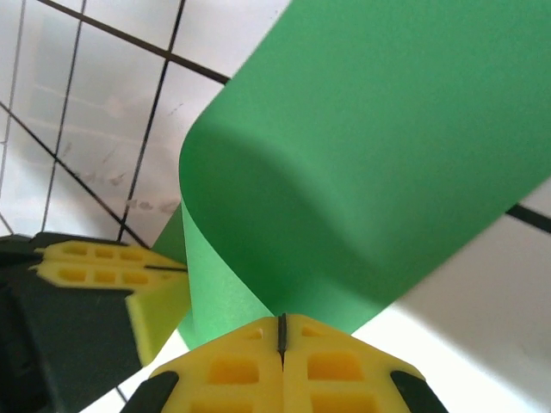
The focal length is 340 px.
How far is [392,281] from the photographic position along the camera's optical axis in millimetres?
112

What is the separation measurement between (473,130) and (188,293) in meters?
0.131

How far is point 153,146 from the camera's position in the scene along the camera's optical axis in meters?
0.183

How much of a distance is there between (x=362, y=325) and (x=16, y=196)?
1.068ft

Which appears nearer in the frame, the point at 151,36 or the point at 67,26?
the point at 151,36

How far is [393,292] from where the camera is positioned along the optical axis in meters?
0.112

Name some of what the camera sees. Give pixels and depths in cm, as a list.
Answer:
- paper (369, 156): 11.4 cm

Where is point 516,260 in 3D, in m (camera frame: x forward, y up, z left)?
(0.092, -0.014, -0.066)

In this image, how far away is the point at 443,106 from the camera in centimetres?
10.1

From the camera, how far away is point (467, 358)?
0.329 ft

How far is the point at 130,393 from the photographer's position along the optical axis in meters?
0.208

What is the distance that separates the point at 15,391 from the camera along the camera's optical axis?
0.411ft

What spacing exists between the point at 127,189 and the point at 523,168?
188 mm

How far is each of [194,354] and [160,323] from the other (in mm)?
81

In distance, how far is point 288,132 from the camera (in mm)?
128

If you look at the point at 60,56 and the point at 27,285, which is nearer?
the point at 27,285

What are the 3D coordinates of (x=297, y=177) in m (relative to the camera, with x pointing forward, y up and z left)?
(0.125, 0.012, -0.008)

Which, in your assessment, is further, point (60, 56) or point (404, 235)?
point (60, 56)
